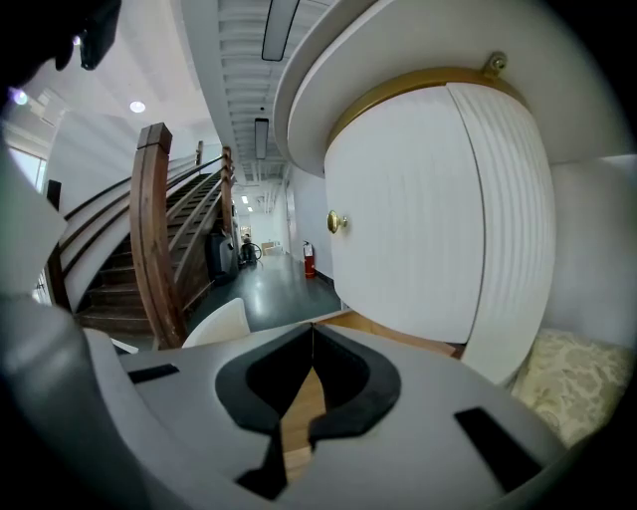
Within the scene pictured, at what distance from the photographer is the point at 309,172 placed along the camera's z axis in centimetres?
33.5

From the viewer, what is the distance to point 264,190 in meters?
3.83

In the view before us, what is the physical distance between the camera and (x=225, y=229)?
2397 mm

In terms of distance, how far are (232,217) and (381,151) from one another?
303.9cm

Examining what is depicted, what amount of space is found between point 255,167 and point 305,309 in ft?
12.68

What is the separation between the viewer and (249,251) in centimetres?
337.8

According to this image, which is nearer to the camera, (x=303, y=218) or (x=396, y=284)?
(x=396, y=284)

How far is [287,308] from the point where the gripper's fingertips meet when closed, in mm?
1179

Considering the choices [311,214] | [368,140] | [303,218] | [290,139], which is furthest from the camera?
[303,218]

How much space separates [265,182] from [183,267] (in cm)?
341.5

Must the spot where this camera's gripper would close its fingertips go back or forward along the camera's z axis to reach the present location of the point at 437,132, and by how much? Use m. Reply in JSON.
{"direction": "back", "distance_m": 0.027}

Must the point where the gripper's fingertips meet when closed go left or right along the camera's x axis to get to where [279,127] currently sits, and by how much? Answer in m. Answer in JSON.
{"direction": "left", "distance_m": 0.049}

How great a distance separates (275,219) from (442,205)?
4093 millimetres

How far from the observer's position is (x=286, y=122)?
17.2 centimetres

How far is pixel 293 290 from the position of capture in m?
1.58

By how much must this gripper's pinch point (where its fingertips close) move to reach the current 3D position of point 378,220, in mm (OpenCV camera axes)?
(64, -82, 25)

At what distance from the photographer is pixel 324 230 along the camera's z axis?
5.213ft

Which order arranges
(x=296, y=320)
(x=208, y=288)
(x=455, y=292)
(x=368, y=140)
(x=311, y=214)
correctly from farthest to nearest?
(x=311, y=214), (x=208, y=288), (x=296, y=320), (x=368, y=140), (x=455, y=292)

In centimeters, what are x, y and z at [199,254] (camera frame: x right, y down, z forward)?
(-126.8, 2.8, 139.0)

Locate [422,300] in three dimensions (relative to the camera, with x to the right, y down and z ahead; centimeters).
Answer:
(8.9, 4.1, 11.0)

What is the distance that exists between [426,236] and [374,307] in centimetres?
8.8

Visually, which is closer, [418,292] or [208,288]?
[418,292]

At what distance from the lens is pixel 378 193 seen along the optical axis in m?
0.13

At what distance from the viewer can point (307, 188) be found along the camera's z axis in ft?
6.59

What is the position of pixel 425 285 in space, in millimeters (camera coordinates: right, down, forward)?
(89, 28, 107)

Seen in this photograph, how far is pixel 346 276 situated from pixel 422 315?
0.319 feet

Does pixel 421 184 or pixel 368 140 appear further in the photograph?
pixel 368 140
